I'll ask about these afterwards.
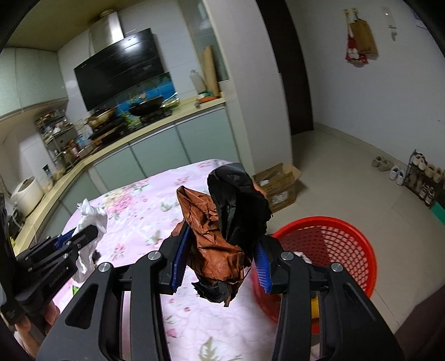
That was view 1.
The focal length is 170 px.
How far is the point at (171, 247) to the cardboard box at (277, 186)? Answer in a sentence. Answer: The vector from the point at (171, 247) to the cardboard box at (277, 186) has a length of 41.5 in.
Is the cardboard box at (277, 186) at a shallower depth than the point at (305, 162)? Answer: Yep
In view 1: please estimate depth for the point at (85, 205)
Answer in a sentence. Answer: The point at (85, 205) has a depth from the camera of 5.6 in.
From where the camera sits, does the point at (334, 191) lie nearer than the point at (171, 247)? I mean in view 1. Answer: Nope
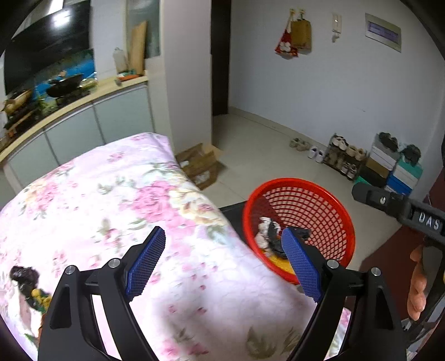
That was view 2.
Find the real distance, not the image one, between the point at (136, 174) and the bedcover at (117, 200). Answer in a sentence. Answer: From the point at (136, 174) to the bedcover at (117, 200) it is 2.6 in.
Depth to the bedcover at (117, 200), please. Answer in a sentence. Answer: Measured from the camera, the bedcover at (117, 200) is 9.7 in away.
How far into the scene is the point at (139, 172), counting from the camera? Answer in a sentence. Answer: The z-distance from the camera to the point at (139, 172) is 11.7 in.
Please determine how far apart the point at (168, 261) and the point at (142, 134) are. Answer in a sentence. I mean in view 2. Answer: Taking depth into account, the point at (168, 261) and the point at (142, 134) are 14.4 in apart.
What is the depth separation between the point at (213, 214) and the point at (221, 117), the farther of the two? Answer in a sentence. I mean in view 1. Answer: The depth gap between the point at (213, 214) and the farther point at (221, 117) is 42.1 in.
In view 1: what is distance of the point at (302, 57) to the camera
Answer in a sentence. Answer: The range from the camera to the point at (302, 57) is 61.4 in.
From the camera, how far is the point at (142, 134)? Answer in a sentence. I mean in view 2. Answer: In camera coordinates, the point at (142, 134) has a depth of 16.5 in.
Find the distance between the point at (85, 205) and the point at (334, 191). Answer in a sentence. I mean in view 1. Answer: The real-world distance between the point at (85, 205) and the point at (334, 191) is approximately 55.8 in.
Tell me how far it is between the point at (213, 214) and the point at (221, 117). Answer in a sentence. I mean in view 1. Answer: The straight-line distance between the point at (213, 214) and the point at (221, 117) is 46.2 in.
